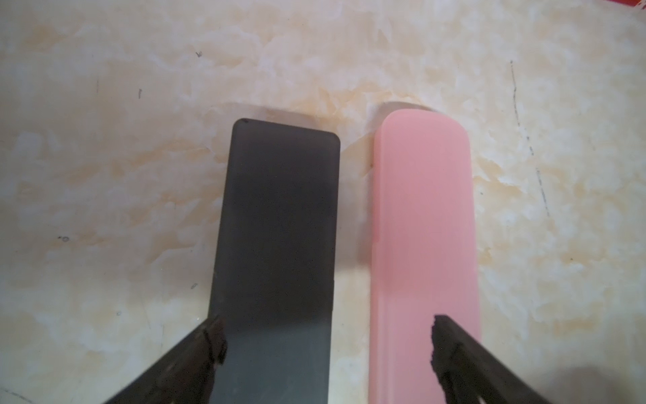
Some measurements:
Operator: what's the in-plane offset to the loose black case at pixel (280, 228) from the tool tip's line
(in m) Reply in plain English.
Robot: Translate 0.03 m left and 0.01 m up.
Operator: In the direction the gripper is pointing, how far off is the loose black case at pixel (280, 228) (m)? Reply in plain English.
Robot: Still 0.05 m.
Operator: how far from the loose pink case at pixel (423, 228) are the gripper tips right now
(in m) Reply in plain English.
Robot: 0.10 m.
